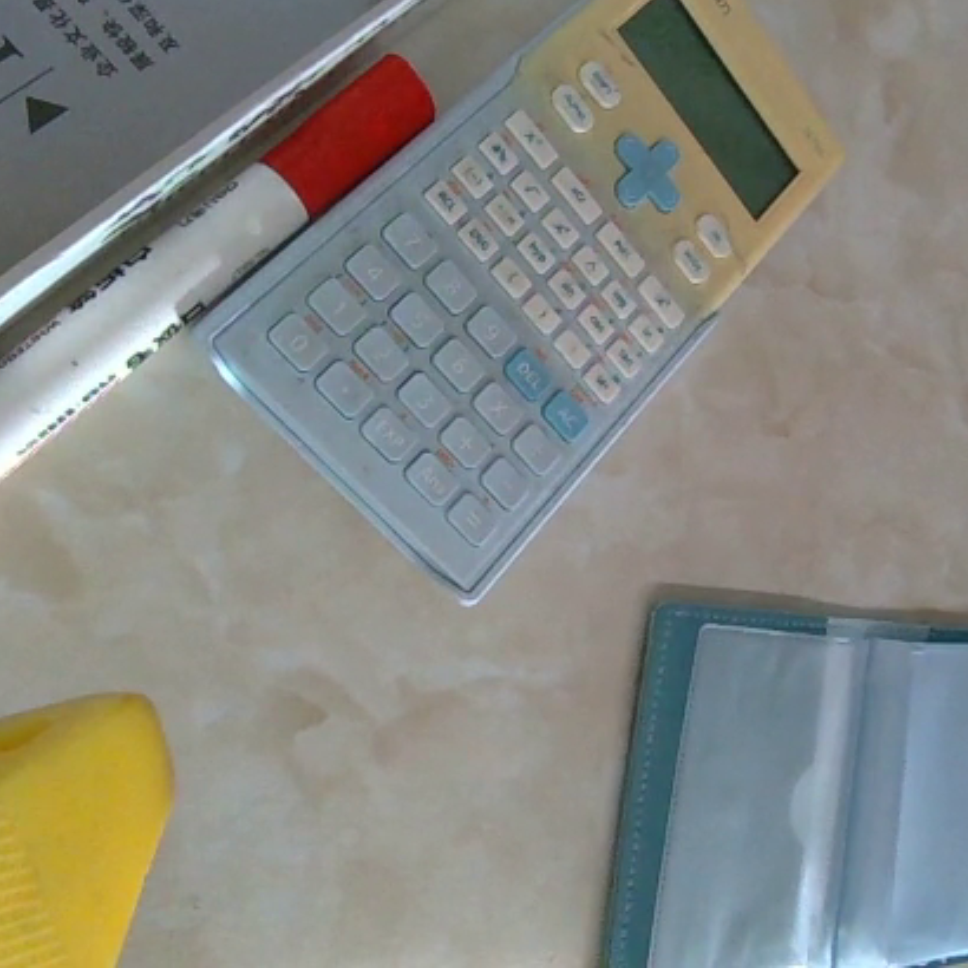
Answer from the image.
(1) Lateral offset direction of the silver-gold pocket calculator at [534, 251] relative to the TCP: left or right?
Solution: Left
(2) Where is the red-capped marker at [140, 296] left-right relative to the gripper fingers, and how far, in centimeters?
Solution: 9.0 centimeters left
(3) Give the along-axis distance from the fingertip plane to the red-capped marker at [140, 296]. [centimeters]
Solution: 9.2 centimeters
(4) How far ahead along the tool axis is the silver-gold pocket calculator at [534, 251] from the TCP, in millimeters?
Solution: 134 millimeters
